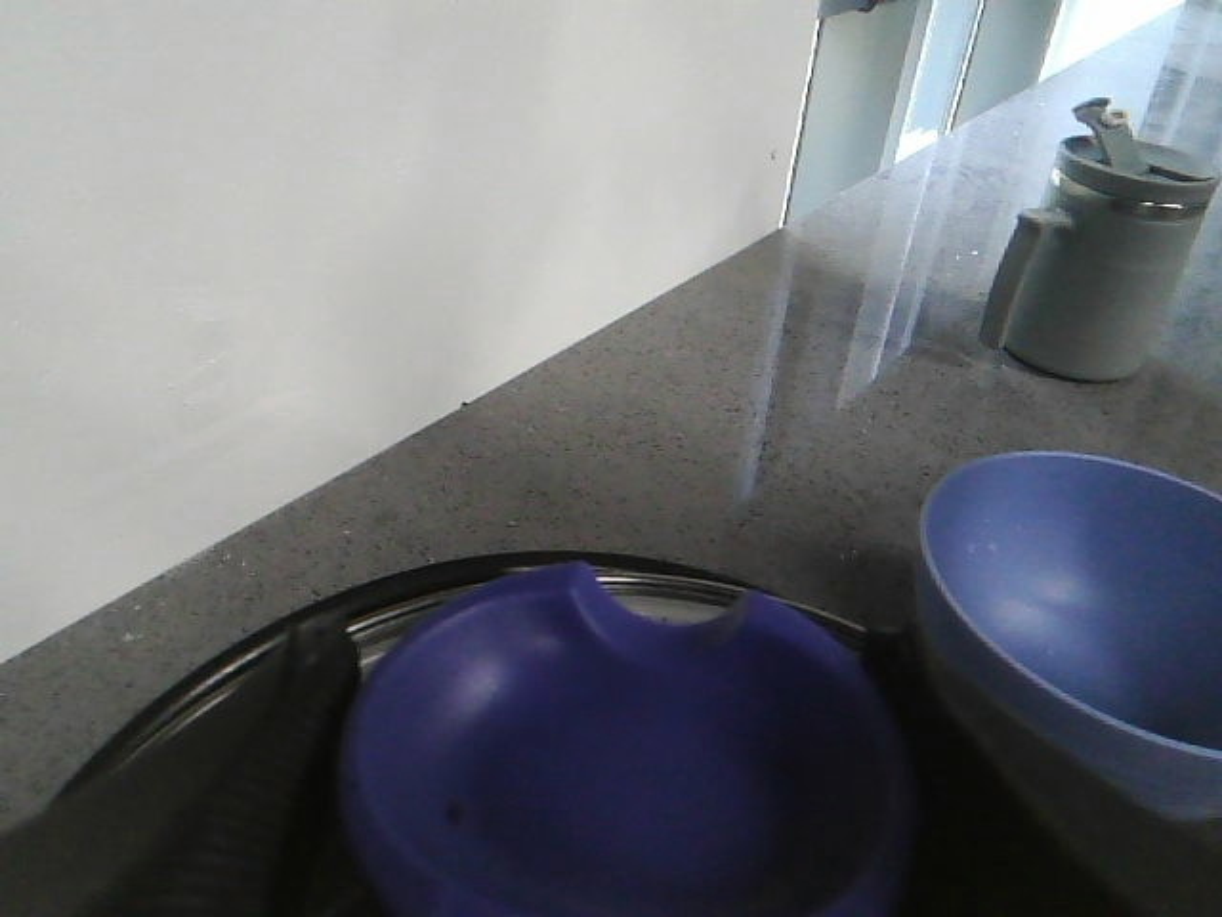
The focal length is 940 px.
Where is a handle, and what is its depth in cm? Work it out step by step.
Location: (1041, 220)
Edge pixels: (980, 330), (1052, 208)
Size in the image = √((1052 - 980)² + (330 - 208)²) = 142 px
Actual size ≈ 7.8 cm
Distance from the camera = focal length · actual size / size in the image = 940 · 7.8 / 142 = 51.6 cm
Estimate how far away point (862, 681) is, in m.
0.096
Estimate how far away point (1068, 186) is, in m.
0.535
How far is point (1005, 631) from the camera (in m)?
0.377
